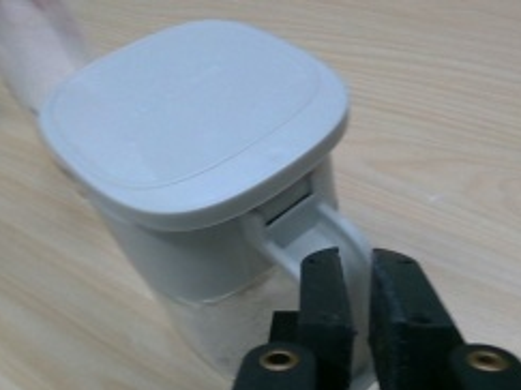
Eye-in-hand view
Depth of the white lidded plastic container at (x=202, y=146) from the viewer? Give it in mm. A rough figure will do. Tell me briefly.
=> Its depth is about 119 millimetres.
